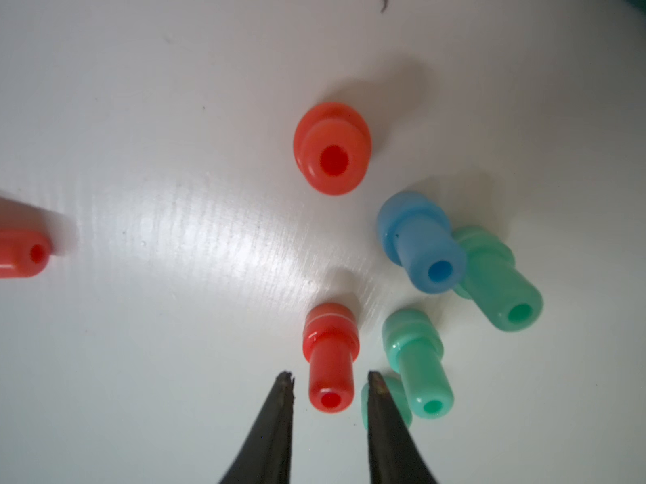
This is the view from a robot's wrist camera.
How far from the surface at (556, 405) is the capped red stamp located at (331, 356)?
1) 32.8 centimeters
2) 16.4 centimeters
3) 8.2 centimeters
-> 2
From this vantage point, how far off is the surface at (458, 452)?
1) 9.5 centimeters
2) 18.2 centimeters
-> 2
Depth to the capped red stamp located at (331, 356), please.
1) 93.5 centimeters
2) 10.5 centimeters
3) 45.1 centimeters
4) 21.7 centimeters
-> 2
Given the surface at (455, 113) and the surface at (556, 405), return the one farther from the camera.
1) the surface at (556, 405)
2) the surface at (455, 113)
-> 1
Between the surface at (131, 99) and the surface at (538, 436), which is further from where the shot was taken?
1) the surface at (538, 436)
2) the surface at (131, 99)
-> 1
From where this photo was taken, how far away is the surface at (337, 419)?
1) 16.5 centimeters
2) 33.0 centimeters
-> 1
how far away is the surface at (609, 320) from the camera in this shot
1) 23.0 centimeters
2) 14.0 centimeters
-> 2
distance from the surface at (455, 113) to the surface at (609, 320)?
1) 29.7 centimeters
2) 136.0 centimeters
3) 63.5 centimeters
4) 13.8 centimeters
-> 4
